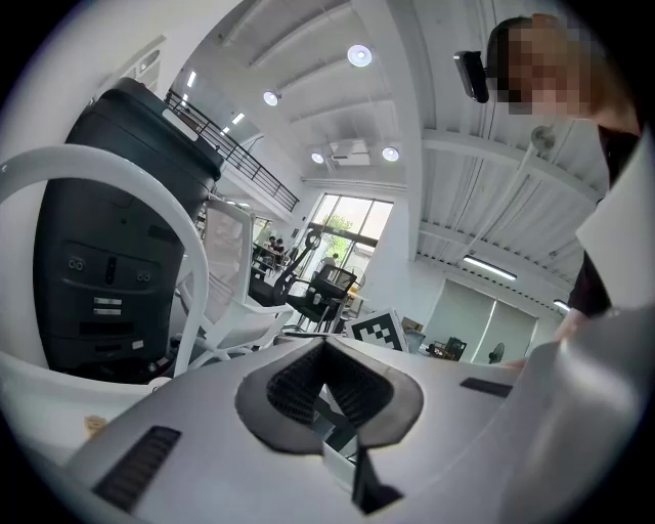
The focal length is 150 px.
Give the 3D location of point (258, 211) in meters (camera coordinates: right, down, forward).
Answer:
(-2.712, -1.998, 5.703)

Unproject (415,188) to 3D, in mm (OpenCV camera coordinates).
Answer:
(1124, -925, 1702)

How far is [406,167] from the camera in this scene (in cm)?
147.5

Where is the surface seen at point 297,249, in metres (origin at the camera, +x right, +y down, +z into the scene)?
(-0.982, -0.410, 5.114)

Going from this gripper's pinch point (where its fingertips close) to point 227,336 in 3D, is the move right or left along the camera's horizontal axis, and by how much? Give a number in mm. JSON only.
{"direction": "left", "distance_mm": 380}

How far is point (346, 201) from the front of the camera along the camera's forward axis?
529.9cm

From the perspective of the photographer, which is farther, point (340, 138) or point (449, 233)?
point (340, 138)

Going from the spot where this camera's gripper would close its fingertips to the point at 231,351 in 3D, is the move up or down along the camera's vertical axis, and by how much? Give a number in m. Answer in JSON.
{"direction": "down", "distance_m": 0.496}

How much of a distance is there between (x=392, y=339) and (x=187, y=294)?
798 millimetres

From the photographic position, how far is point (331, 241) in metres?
5.20

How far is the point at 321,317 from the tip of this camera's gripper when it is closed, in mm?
1444

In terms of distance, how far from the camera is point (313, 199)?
18.663ft

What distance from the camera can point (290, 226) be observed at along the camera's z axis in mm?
5776

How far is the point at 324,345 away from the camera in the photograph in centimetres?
9.5

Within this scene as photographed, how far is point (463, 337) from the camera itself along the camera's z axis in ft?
9.78

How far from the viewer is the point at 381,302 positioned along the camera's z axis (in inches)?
155.43

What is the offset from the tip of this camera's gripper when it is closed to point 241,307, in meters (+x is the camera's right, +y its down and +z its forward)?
(-0.322, 0.116, 0.403)

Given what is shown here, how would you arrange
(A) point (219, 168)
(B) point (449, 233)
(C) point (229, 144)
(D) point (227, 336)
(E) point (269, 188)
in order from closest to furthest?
1. (A) point (219, 168)
2. (D) point (227, 336)
3. (B) point (449, 233)
4. (C) point (229, 144)
5. (E) point (269, 188)

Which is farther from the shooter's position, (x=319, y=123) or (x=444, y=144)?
(x=319, y=123)

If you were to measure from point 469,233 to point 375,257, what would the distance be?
8.263 ft

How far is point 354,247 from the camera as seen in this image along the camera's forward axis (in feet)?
15.80

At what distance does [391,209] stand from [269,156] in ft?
15.05

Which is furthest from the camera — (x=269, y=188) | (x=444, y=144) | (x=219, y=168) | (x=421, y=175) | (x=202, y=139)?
(x=269, y=188)

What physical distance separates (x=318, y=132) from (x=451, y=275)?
586.7 cm

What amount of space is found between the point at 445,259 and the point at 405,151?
10.473 feet

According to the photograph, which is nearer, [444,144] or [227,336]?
[227,336]

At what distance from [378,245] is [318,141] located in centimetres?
411.3
